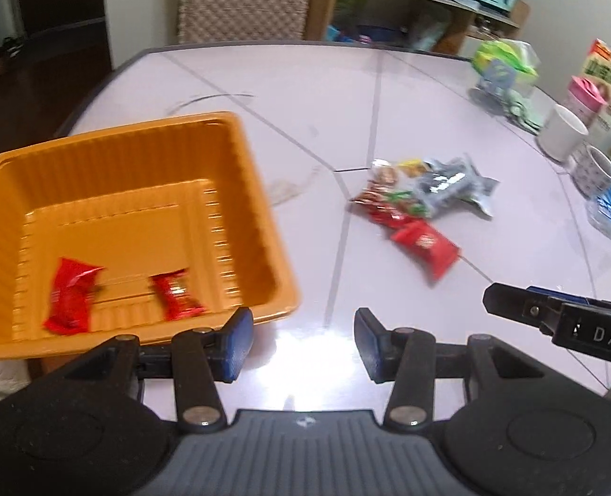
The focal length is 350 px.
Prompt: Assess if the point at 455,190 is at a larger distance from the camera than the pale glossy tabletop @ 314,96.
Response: No

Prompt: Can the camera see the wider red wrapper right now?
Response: Yes

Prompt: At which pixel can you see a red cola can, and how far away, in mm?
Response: No red cola can in this image

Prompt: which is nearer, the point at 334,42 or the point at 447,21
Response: point at 334,42

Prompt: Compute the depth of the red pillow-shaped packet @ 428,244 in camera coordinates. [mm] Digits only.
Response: 331

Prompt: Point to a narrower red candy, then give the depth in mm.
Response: 175,296, 267mm

